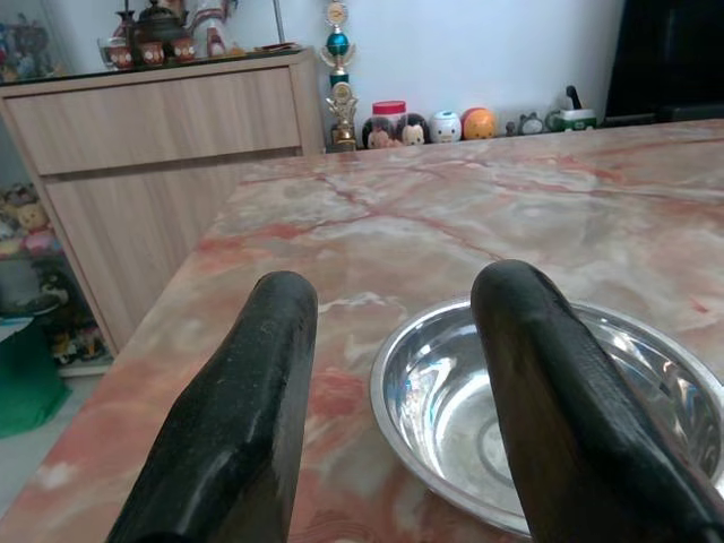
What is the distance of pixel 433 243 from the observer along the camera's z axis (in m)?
0.448

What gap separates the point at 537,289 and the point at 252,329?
2.12 inches

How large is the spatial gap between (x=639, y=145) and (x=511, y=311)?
2.501 ft

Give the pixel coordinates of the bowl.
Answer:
[462, 411]

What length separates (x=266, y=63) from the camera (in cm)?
85.1

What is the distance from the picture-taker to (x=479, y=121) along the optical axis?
4.541ft

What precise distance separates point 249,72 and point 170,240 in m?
0.407

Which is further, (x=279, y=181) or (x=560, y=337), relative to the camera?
(x=279, y=181)

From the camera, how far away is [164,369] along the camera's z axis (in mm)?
311

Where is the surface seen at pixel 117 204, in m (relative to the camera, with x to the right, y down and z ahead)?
(-0.531, -0.144, 0.972)

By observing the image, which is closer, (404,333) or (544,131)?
(404,333)

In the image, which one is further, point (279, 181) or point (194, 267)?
point (279, 181)

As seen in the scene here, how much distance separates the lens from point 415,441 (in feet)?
0.699

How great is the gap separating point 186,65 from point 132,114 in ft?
0.471

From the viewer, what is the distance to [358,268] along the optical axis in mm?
416

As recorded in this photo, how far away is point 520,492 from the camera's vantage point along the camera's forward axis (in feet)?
0.272

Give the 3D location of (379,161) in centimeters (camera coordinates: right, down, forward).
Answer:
(2.3, -18.1, 75.3)

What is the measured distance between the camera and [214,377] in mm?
66
